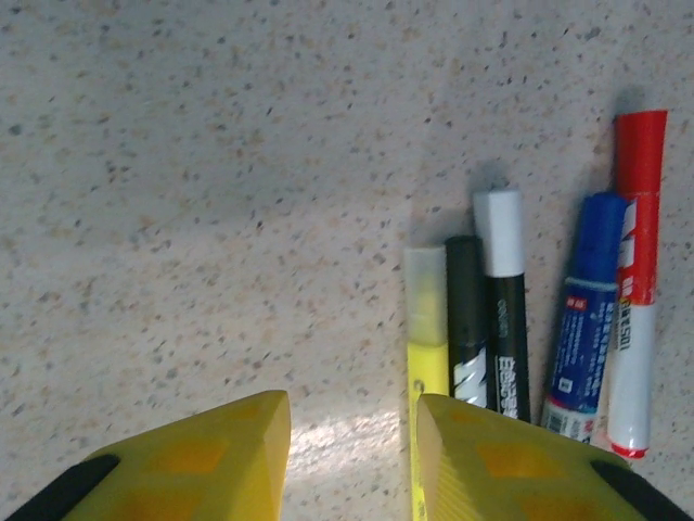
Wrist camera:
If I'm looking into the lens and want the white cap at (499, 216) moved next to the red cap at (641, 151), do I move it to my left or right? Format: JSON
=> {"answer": "left"}
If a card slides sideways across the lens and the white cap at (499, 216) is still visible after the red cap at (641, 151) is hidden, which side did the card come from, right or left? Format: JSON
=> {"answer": "right"}
